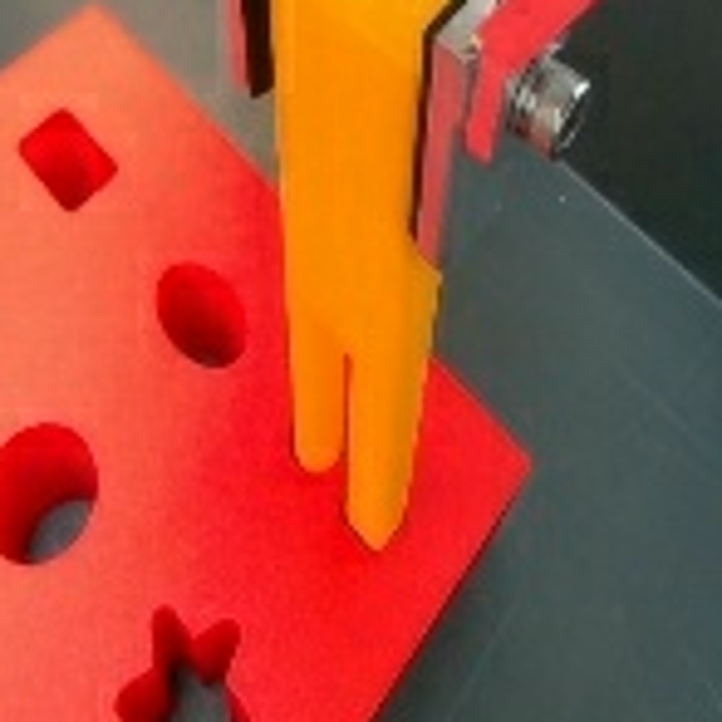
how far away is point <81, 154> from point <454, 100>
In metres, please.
0.23
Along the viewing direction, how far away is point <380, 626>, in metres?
0.24
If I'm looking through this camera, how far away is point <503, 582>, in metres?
0.30
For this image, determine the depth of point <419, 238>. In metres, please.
0.13
